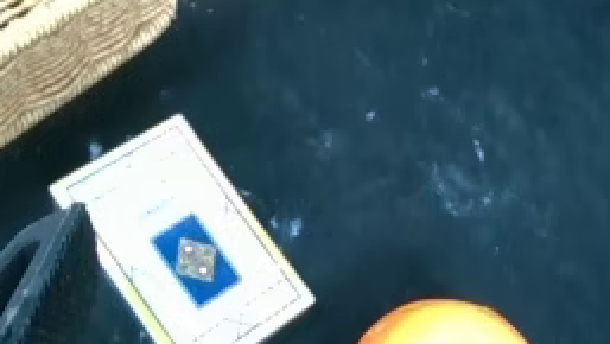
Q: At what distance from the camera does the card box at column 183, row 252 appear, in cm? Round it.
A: 30 cm
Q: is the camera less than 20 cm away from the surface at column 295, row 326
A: no
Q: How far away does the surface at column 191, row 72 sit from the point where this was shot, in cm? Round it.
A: 34 cm
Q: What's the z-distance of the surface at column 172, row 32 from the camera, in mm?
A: 348 mm
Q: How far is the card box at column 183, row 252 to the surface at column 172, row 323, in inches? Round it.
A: 1 in
